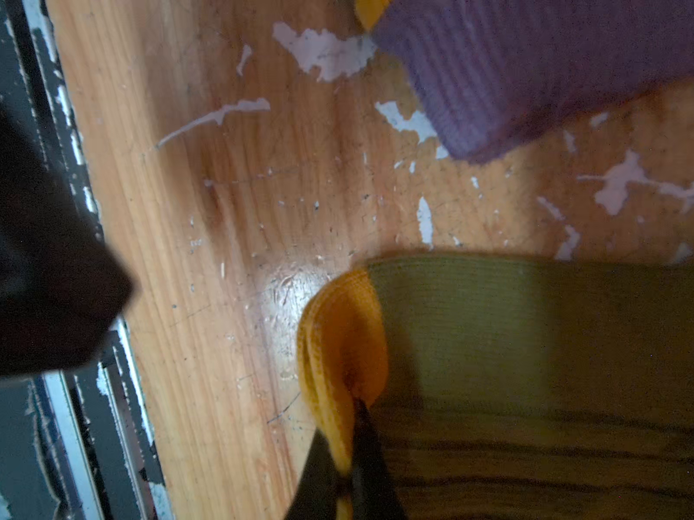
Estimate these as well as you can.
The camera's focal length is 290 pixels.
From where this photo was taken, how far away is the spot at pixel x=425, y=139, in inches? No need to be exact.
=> 4
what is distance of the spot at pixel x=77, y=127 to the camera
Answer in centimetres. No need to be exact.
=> 12
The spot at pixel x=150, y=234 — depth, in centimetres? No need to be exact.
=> 12
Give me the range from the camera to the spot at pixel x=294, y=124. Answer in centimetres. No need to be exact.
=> 10
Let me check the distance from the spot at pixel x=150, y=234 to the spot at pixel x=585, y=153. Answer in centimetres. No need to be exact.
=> 16
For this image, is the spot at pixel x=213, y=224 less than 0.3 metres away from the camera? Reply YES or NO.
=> YES
